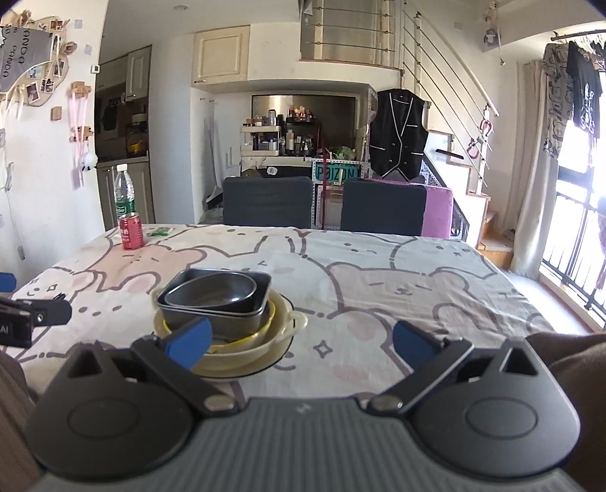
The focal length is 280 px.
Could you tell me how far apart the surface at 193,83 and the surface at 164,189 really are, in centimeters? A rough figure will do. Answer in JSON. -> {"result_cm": 98}
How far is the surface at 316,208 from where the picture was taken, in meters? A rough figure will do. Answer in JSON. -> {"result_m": 2.32}
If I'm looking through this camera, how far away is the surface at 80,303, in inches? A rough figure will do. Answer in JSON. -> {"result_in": 17}
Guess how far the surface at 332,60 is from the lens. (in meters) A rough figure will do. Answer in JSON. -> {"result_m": 1.79}
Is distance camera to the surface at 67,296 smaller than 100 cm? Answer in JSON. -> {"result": true}
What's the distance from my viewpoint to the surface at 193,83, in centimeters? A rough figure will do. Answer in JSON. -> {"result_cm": 189}
